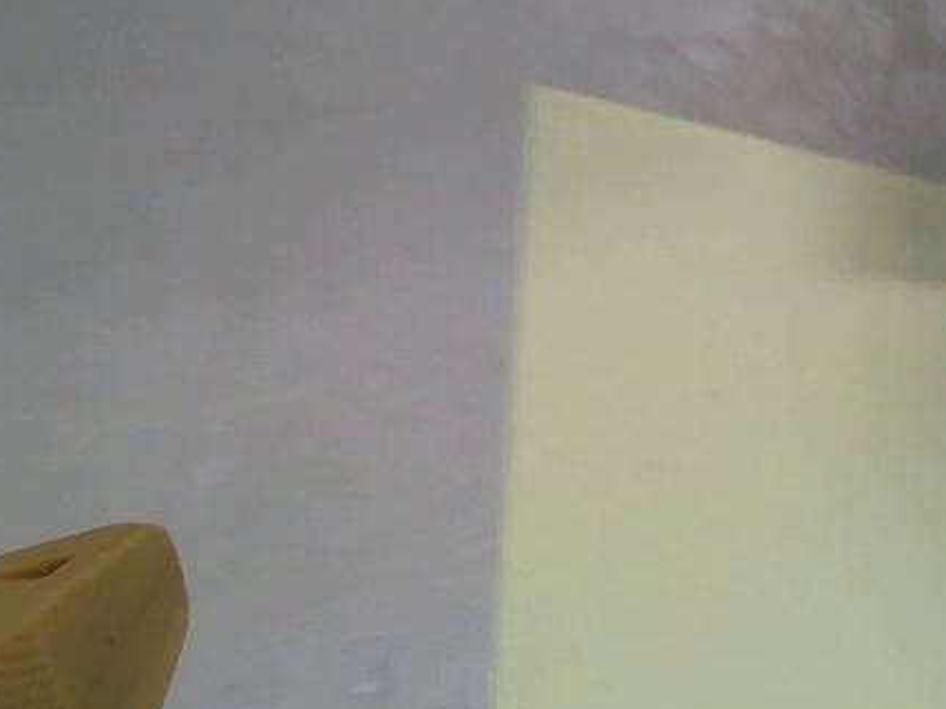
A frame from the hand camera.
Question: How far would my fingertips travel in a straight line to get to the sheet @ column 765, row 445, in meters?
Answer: around 0.148 m

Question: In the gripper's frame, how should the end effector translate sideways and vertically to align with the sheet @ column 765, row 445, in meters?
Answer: right: 0.049 m, down: 0.080 m

